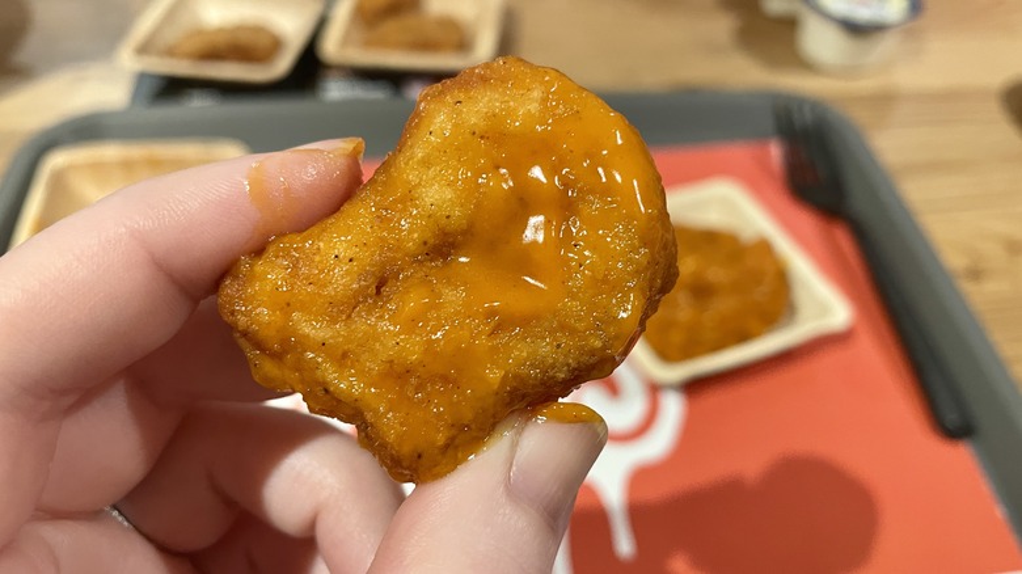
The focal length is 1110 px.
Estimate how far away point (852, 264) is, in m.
0.405
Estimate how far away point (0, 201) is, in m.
0.401
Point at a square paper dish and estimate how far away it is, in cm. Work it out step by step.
Position in the image: (108, 173)
Endpoints: (24, 202), (244, 144)
Span in pixels = sqrt((244 - 24)**2 + (202 - 144)**2) = 228 px
Actual span ~ 8.0 cm
Depth = focal length * actual span / span in pixels = 1110 * 8.0 / 228 = 38.9 cm
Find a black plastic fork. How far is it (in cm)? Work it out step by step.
Position in the image: (833, 202)
Endpoints: (781, 100), (965, 435)
Span in pixels = sqrt((965 - 781)**2 + (435 - 100)**2) = 382 px
Actual span ~ 14.4 cm
Depth = focal length * actual span / span in pixels = 1110 * 14.4 / 382 = 41.8 cm
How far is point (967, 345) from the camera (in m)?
0.362
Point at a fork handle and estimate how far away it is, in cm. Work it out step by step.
Position in the image: (917, 347)
Endpoints: (852, 222), (962, 437)
Span in pixels = sqrt((962 - 852)**2 + (437 - 222)**2) = 242 px
Actual span ~ 8.0 cm
Depth = focal length * actual span / span in pixels = 1110 * 8.0 / 242 = 36.7 cm
